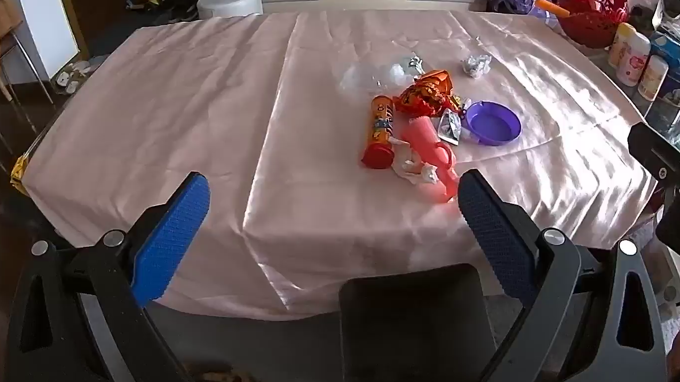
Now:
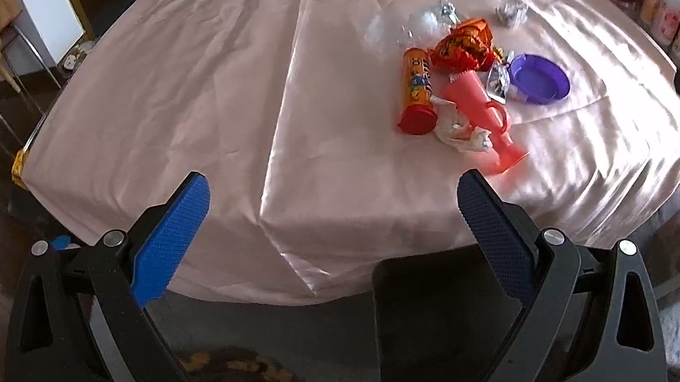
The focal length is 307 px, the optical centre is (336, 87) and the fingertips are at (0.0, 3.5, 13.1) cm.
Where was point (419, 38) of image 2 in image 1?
[386, 87]
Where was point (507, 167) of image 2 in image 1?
[452, 197]
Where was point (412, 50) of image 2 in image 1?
[379, 98]
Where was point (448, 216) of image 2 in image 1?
[403, 235]
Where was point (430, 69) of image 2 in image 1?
[392, 114]
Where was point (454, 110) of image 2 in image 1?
[409, 149]
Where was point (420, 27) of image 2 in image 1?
[388, 77]
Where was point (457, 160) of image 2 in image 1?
[411, 190]
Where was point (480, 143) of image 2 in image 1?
[428, 177]
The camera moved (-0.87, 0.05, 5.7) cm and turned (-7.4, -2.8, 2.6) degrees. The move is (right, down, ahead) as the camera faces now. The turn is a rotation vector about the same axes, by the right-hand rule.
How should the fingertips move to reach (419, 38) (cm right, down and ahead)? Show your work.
Match in image 1: (386, 87)
Lens distortion: too large to triangulate
Estimated depth ≈ 34.4 cm
Right of the camera ≈ 9.7 cm
Down from the camera ≈ -5.7 cm
From the fingertips = (right, down, depth) - fingertips = (9.7, -5.7, 34.4) - (0.0, 3.5, 13.1) = (9.7, -9.2, 21.3) cm
If I closed now, would that point be between the fingertips? no
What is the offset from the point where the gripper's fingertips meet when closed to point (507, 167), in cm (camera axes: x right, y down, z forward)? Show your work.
Match in image 1: (452, 197)
Lens distortion: too large to triangulate
Estimated depth ≈ 21.1 cm
Right of the camera ≈ 13.7 cm
Down from the camera ≈ 6.4 cm
From the fingertips = (right, down, depth) - fingertips = (13.7, 6.4, 21.1) - (0.0, 3.5, 13.1) = (13.7, 2.9, 8.0) cm
If I closed now, would that point be between the fingertips? no
